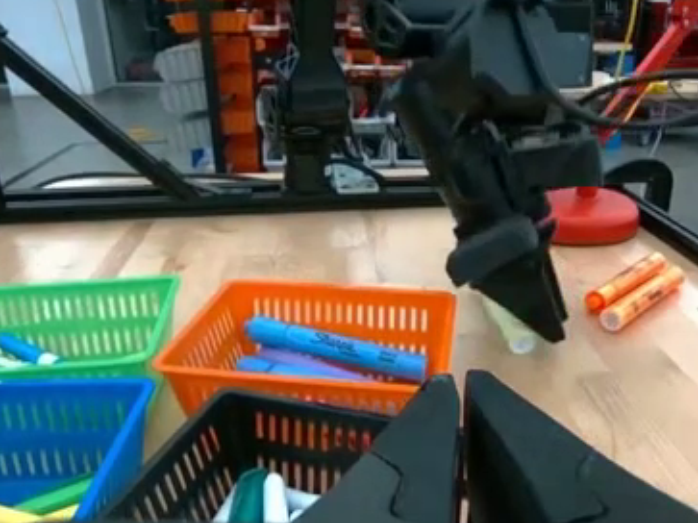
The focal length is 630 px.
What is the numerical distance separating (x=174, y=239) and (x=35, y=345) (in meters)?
0.26

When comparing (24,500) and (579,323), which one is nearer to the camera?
(24,500)

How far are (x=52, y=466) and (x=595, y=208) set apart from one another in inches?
21.50

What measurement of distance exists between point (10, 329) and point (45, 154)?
3.51 m

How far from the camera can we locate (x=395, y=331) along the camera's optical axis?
0.41 meters

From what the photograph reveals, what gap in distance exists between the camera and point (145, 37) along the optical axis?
4721 mm

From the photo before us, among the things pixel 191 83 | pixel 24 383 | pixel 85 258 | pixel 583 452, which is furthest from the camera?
pixel 191 83

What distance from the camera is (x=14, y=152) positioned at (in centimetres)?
361.8

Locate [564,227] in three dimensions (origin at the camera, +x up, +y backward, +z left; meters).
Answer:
(0.034, -0.620, -0.218)

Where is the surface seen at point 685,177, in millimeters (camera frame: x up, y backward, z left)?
(473, -3426, -1903)

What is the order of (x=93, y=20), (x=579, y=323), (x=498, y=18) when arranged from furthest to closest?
1. (x=93, y=20)
2. (x=579, y=323)
3. (x=498, y=18)

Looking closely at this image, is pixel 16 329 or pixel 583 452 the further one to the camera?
pixel 16 329

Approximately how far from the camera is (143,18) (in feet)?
15.35

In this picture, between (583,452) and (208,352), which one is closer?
(583,452)

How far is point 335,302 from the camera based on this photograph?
0.41 metres

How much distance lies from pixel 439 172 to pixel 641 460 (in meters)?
0.22

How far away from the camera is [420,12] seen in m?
0.41

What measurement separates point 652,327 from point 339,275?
265mm

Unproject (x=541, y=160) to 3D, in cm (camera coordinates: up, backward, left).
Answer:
(6.7, -41.5, -12.9)

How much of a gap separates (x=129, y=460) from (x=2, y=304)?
196 millimetres

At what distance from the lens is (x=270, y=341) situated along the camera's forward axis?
0.41 meters

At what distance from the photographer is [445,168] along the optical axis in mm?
420

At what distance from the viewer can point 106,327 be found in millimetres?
424
